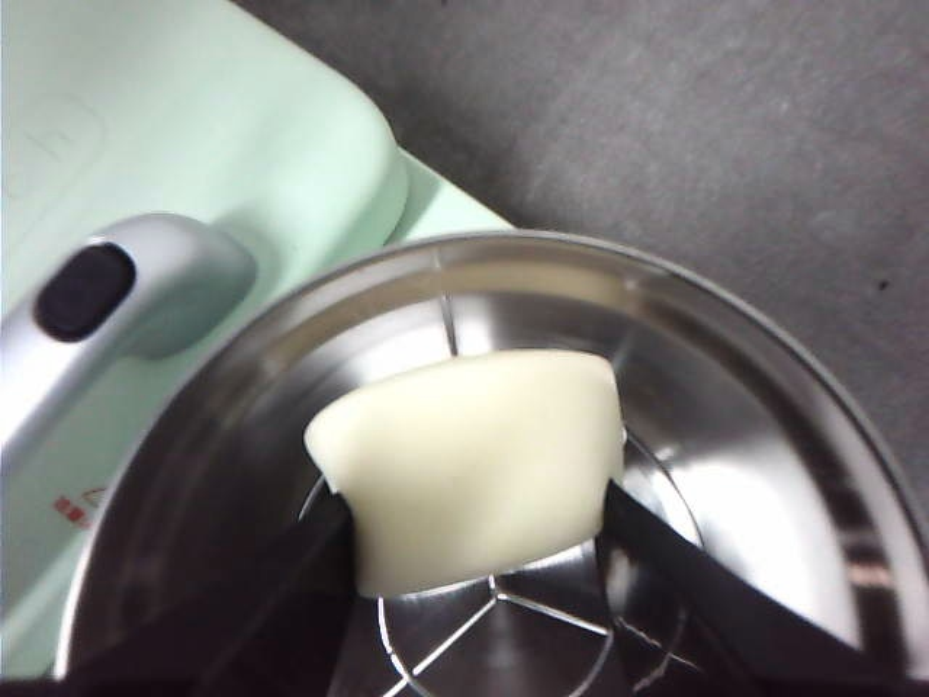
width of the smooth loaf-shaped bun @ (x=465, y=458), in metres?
~0.051 m
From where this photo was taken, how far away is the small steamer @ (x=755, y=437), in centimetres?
~12.4 cm
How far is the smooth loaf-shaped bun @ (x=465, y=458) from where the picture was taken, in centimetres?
~10.8 cm
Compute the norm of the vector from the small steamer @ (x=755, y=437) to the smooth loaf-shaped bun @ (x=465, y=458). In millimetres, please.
~57 mm
